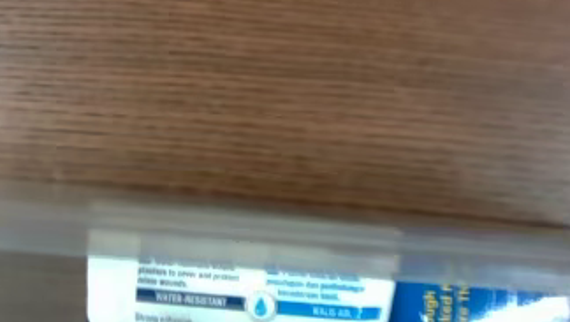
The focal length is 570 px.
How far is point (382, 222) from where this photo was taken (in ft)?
0.63

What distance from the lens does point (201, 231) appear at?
0.603ft

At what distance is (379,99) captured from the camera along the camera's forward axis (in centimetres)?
18.9

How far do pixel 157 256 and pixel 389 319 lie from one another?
0.06 meters

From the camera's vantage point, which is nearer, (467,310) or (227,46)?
(467,310)

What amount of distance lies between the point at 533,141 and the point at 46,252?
0.535 feet

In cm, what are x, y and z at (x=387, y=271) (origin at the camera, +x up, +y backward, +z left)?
(-2.8, -14.8, -2.6)

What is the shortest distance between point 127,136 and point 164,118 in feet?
0.04

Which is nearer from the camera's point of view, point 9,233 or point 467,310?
point 467,310

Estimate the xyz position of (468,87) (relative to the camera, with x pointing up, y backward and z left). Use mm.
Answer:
(23, -193, -58)

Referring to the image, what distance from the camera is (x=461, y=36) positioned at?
0.19m

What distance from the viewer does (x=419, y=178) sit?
0.19 metres

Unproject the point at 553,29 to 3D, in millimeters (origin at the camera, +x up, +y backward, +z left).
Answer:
(41, -195, -84)

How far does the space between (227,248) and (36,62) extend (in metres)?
0.09

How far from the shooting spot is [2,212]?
17.5cm

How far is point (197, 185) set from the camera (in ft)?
0.60

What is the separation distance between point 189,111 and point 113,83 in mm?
25

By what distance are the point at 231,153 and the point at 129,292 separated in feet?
0.20

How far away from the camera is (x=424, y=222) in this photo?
0.19m

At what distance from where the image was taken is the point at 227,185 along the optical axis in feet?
0.60

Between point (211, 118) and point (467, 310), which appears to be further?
point (211, 118)
